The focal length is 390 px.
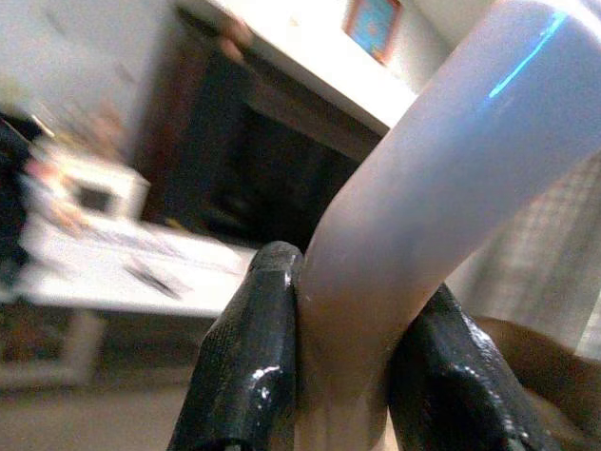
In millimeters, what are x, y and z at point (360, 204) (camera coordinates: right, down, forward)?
(10, -3, 61)

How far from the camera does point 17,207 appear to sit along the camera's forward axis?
1.970ft

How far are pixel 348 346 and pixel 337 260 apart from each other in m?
0.01

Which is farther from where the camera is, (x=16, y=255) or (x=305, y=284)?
(x=16, y=255)

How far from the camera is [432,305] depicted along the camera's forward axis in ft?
0.22

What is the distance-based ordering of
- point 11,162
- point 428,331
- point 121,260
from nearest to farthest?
point 428,331 → point 11,162 → point 121,260

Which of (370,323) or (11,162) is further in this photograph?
(11,162)

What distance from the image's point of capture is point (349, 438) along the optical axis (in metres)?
0.07

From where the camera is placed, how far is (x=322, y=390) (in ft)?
0.23

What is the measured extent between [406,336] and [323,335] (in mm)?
14

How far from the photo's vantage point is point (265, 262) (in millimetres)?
76

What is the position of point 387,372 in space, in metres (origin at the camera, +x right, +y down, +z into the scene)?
(0.016, 0.026, 0.069)

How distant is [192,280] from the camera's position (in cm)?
91.8

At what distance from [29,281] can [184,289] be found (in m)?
0.30

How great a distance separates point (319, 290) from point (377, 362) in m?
0.02

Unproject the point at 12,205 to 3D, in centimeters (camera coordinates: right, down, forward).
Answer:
(-44.0, -3.0, 58.9)

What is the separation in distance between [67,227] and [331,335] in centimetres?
72.1

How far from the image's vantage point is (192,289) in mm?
875

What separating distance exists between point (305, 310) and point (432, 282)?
2.2cm

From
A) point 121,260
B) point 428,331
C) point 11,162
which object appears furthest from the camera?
point 121,260

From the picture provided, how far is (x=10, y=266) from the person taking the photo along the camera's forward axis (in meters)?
0.59

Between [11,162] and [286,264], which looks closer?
[286,264]

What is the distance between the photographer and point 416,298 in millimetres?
61
